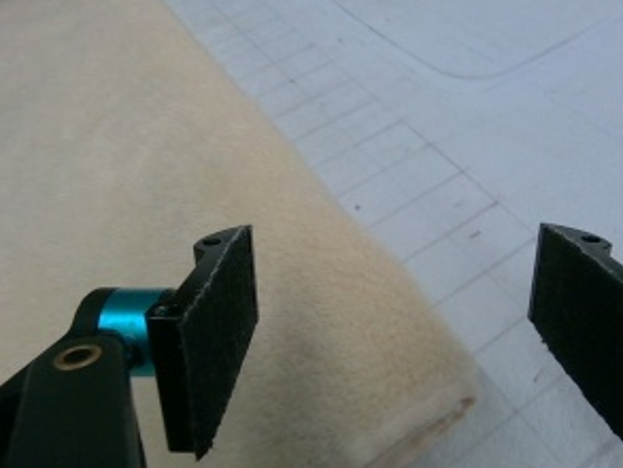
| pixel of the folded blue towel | Folded blue towel not visible |
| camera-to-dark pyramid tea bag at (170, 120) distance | No dark pyramid tea bag visible |
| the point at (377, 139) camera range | 0.194 meters |
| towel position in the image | (90, 198) |
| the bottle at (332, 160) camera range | Not in view |
